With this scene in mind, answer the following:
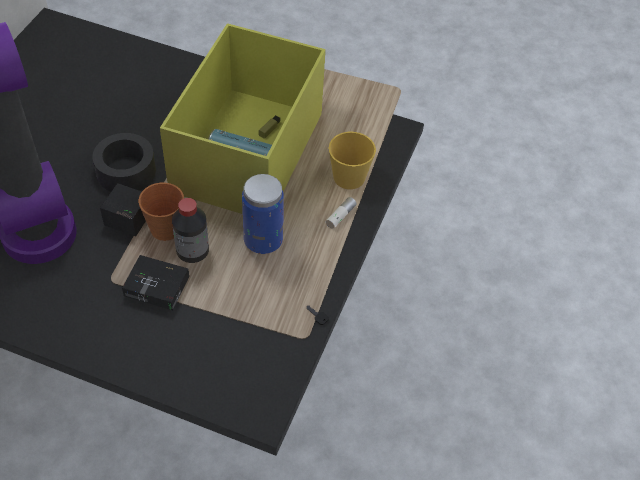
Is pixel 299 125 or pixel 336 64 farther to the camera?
pixel 336 64

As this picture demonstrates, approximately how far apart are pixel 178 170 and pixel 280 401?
0.468 meters

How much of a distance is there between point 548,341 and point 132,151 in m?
1.203

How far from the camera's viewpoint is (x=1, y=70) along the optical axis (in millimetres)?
1296

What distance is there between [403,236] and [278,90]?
82.1 cm

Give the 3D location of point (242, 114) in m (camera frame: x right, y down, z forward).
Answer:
(-0.156, -0.253, 1.797)

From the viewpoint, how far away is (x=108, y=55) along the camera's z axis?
1894 millimetres

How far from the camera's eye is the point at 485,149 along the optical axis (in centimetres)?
271.0

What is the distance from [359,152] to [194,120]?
317 mm

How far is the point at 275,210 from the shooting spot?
4.923 feet

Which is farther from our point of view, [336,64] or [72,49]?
[336,64]

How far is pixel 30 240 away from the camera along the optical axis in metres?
1.547

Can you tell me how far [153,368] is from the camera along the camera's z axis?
144.7 centimetres

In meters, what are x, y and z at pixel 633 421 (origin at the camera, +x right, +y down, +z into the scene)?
(0.766, 0.444, 2.178)

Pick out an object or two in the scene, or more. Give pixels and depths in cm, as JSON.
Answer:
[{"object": "bottle", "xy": [190, 232], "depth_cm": 150.4}]

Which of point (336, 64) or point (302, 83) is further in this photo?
point (336, 64)

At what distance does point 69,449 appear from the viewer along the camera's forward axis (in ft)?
6.793

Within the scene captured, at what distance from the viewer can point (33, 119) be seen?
1771 mm
